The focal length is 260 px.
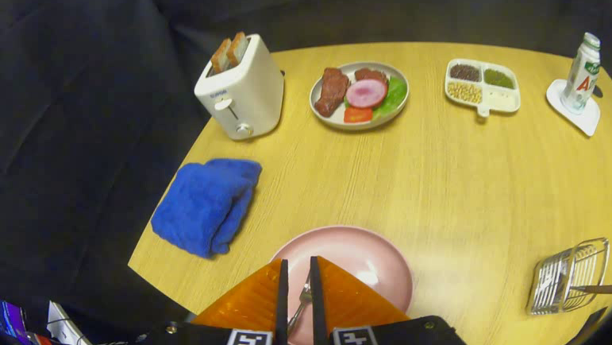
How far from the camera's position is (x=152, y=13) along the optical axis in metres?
0.53

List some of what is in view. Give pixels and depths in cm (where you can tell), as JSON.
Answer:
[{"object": "dark handle", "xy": [602, 288]}, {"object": "white toaster", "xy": [242, 90], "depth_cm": 39.7}, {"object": "wire cutlery holder", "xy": [568, 277]}, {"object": "white coaster", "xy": [574, 109]}, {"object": "folded blue towel", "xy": [208, 205], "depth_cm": 36.3}, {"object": "pink plate", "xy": [367, 261], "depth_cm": 30.3}]

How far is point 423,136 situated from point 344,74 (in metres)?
0.25

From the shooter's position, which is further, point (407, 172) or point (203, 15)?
point (203, 15)

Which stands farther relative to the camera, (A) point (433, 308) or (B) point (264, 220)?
(B) point (264, 220)

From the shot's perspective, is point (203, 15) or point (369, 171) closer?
point (369, 171)

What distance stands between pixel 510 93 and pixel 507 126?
101 millimetres

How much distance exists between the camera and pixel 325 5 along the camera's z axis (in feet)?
1.62

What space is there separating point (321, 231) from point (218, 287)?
192 mm

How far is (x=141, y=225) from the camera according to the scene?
67.3 centimetres

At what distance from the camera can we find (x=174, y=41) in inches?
25.71

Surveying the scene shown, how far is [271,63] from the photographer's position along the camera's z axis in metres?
0.50

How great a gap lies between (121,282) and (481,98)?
3.678ft

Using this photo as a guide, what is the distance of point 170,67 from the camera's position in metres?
0.68

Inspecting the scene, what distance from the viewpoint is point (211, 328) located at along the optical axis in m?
0.07

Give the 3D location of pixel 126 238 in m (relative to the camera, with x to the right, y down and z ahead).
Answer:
(-0.549, 0.248, 0.622)

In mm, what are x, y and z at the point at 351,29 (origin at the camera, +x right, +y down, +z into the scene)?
(120, -419, 552)

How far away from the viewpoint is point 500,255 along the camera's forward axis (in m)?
0.24
